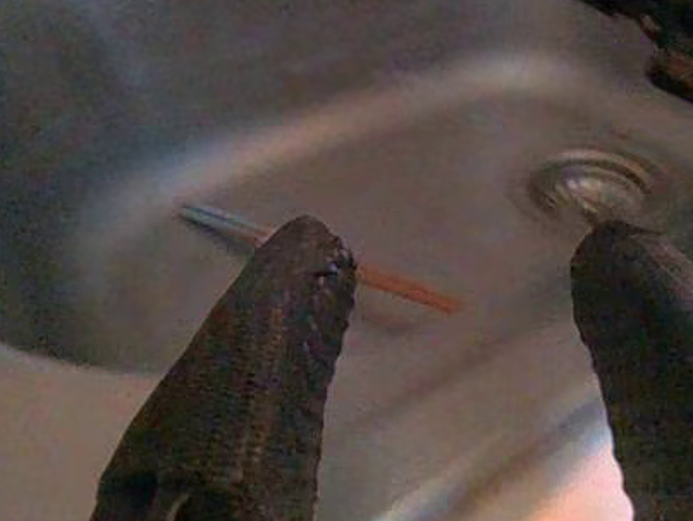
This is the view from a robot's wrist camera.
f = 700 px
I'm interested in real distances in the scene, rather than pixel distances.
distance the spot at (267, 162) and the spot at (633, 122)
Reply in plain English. Approximately 0.275 m.
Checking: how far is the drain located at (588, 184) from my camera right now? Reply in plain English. Close to 0.480 m.
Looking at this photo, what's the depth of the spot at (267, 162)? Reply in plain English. About 0.496 m.
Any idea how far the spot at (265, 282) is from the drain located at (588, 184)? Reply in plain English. Around 0.440 m, point to point.
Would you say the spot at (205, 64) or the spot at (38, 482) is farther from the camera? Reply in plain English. I think the spot at (205, 64).
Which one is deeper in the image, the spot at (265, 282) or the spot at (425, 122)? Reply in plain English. My answer is the spot at (425, 122).
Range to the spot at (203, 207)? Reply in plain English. Estimated at 0.473 m.
